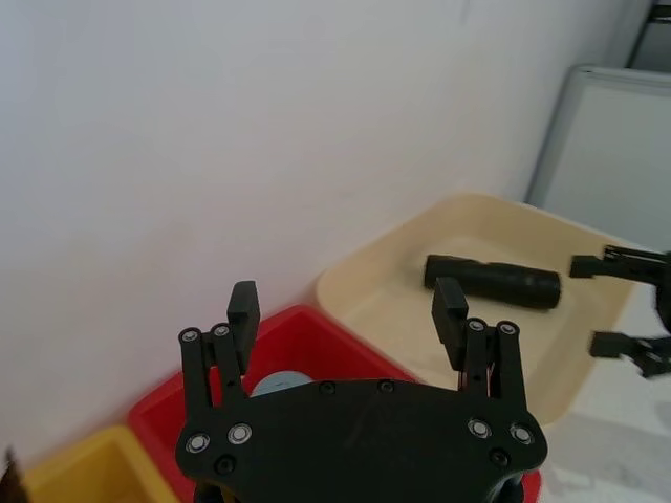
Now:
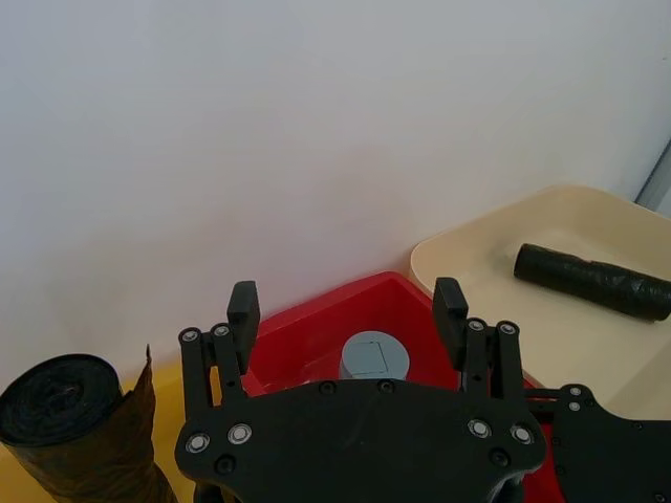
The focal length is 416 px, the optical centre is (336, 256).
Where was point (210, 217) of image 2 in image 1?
[86, 285]
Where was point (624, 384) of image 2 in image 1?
[529, 374]
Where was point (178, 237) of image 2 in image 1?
[52, 312]
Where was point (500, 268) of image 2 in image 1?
[410, 282]
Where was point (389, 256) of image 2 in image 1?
[296, 289]
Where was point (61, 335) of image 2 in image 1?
out of view
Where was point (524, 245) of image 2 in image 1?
[429, 257]
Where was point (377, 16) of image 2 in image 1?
[236, 65]
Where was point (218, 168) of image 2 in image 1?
[86, 234]
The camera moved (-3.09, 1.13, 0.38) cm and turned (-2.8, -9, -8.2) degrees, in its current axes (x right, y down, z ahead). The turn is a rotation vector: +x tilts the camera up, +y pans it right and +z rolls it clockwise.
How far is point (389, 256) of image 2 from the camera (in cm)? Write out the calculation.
In image 1: (296, 289)
Lens distortion: small
With the camera's turn undone = (296, 289) rotated by (2.8, 9, 8.2) degrees = (358, 267)
Parallax in x = 358 − 389 = -31 px
Pixels from centre = 358 − 336 = 22 px
Depth = (focal length × move right − pixels from centre × move ahead) ÷ parallax = (416 × (-3.09) − 22 × 0.38) ÷ (-31) = (-1285.44 − 8.36) ÷ (-31) = -1293.8 ÷ (-31) = 41.7 cm
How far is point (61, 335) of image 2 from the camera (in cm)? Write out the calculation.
In image 1: out of view, so can't triangulate
Estimated depth ≈ 25.6 cm
